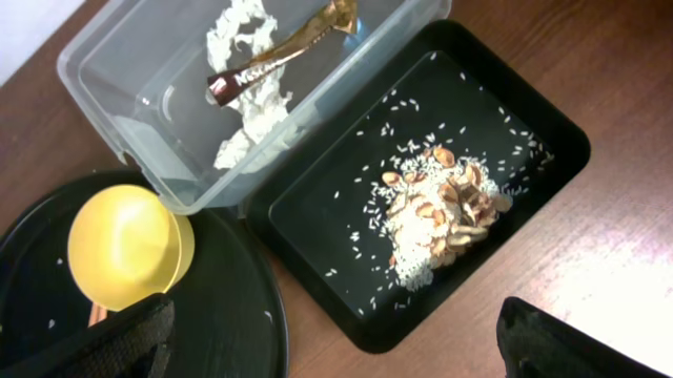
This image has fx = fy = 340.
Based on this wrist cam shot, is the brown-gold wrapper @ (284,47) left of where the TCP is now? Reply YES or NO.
YES
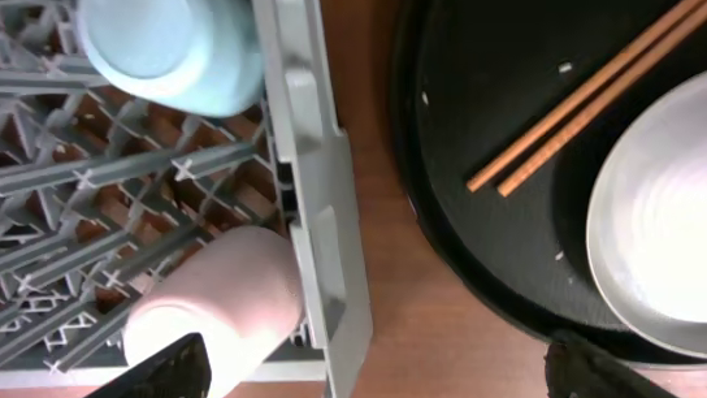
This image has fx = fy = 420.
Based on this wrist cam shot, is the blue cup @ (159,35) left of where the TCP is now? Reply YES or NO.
YES
